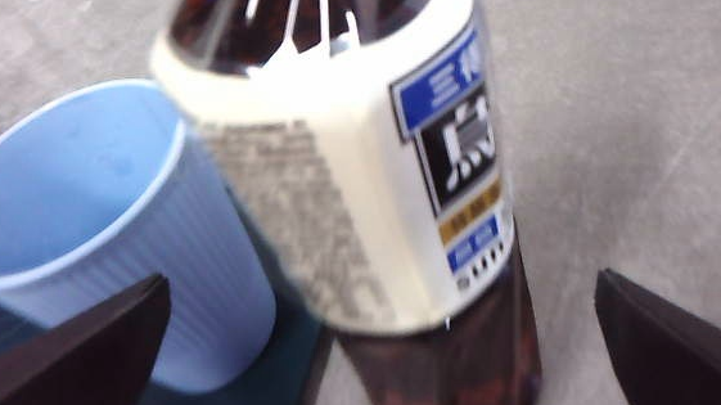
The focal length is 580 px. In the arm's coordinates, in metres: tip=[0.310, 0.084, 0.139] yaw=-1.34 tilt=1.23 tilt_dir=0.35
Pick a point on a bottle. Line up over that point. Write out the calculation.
Bottle: pixel (359, 167)
Going straight down, the gripper lands at: (386, 290)
Gap right in the picture ≈ 0.007 m (as if seen from straight overhead; perspective puts the point's pixel left of the landing spot)
Gap up in the picture ≈ -0.004 m
Picture right, in the arm's axes = (cos(yaw), sin(yaw)) = (cos(-1.34), sin(-1.34)) = (0.229, -0.973)
Picture up, in the arm's axes = (-sin(yaw), cos(yaw)) = (0.973, 0.229)
Move = gap right · picture right + gap up · picture up = 0.007 · (0.229, -0.973) + (-0.004) · (0.973, 0.229) = (-0.002, -0.008) m
Goal = tip + move = (0.310, 0.084) + (-0.002, -0.008) = (0.308, 0.076) m
Length of the move = √((-0.002)² + (-0.008)²) = 0.008 m
Lined up to begin with (within 0.02 m)? 0.008 < 0.02, so yes
